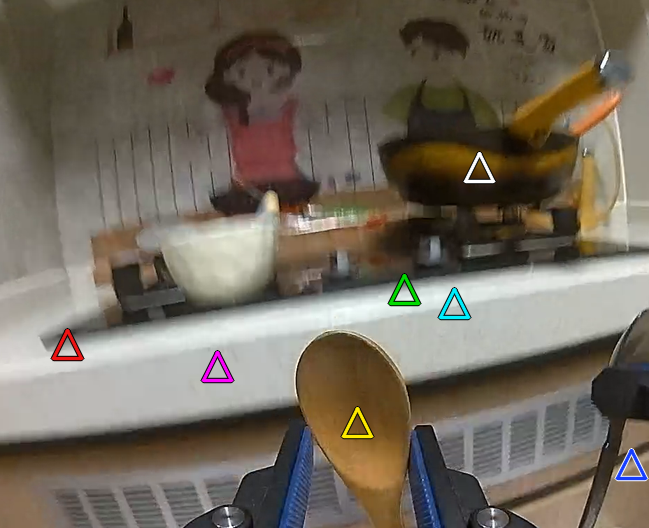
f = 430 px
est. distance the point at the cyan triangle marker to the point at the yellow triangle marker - 19.1 cm
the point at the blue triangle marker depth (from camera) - 36.0 cm
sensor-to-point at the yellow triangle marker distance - 11.0 cm
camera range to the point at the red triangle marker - 30.9 cm
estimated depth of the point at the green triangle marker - 33.4 cm
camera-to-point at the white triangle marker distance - 48.5 cm
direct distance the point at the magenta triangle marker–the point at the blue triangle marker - 45.9 cm
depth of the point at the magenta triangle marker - 26.5 cm
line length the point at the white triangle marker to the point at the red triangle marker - 47.1 cm
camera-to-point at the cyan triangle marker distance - 28.3 cm
